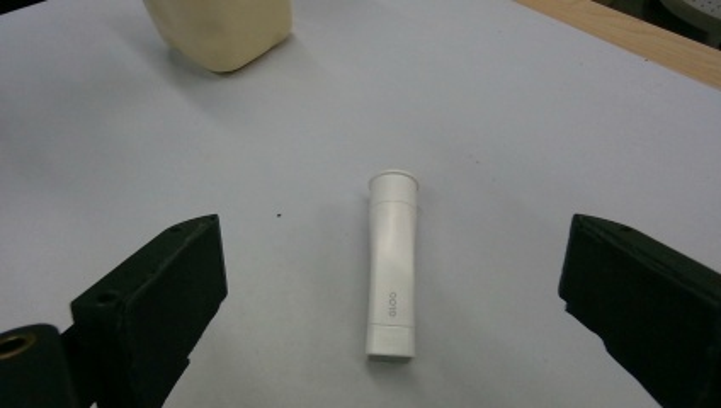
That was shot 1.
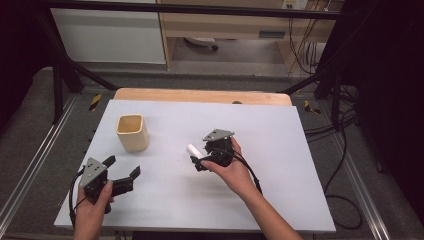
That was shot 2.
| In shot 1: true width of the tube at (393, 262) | 20 mm. |
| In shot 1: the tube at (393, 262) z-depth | 164 mm. |
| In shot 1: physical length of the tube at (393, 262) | 88 mm. |
